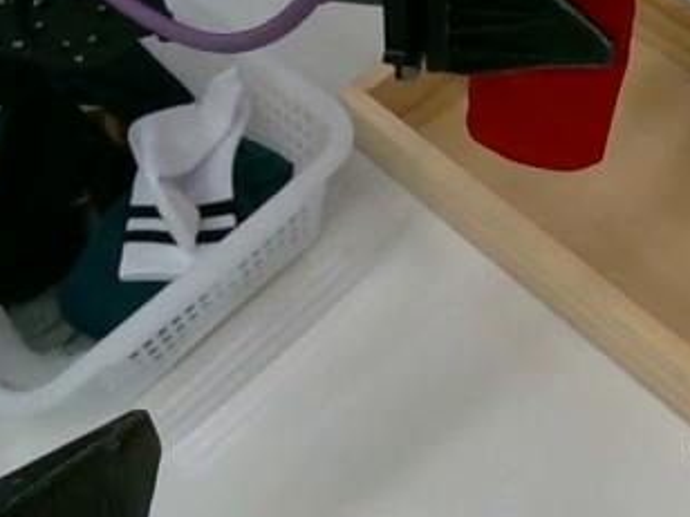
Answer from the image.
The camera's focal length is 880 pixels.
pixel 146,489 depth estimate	5.9 inches
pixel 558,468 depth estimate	19.5 inches
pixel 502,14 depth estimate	15.2 inches
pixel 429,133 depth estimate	25.7 inches
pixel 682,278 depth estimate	21.5 inches
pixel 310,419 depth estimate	21.4 inches
